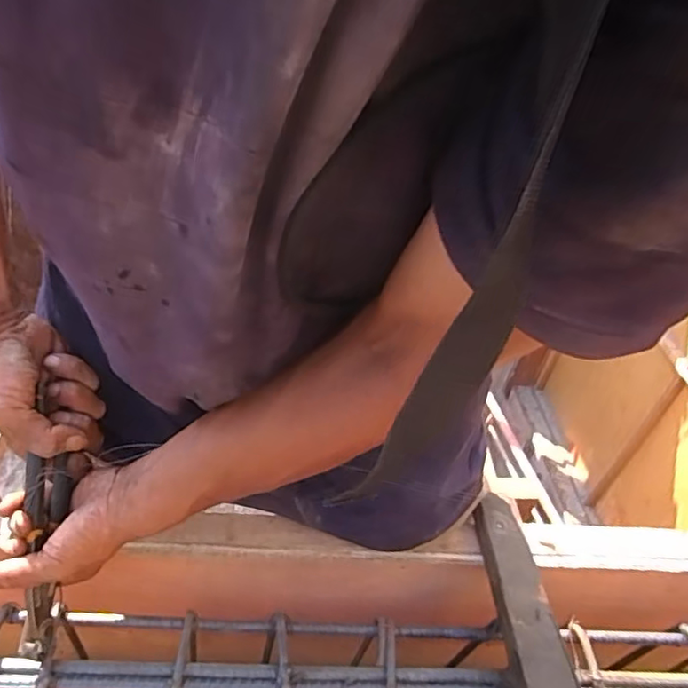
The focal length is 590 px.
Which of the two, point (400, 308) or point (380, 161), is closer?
point (380, 161)

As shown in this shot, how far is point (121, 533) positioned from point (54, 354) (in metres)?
0.147

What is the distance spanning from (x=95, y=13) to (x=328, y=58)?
0.067 metres

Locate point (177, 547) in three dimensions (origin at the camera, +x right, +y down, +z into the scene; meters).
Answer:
(-0.150, 0.184, 0.493)

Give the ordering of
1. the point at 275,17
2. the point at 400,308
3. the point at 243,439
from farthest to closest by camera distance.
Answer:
the point at 243,439, the point at 400,308, the point at 275,17

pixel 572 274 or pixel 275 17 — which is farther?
pixel 572 274

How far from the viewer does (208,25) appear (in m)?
0.179

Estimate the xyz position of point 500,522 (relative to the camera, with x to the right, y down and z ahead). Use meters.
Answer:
(0.142, 0.169, 0.547)

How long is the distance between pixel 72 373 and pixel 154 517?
0.131 metres

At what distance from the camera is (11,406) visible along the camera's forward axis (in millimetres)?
387

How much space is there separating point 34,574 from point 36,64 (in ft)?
1.132

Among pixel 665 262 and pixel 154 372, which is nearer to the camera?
pixel 665 262

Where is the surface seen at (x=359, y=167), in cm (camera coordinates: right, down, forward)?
(0.3, -5.6, 21.9)

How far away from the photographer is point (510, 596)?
1.602 ft

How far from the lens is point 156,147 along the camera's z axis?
0.695 feet

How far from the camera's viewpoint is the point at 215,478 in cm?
37.0

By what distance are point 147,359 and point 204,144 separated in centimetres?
13.4

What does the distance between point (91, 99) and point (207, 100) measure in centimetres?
3.8

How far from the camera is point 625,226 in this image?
7.44 inches

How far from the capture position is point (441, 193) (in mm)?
233

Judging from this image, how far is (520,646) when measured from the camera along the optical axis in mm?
452

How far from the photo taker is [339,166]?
214 millimetres

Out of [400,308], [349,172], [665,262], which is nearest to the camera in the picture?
[665,262]
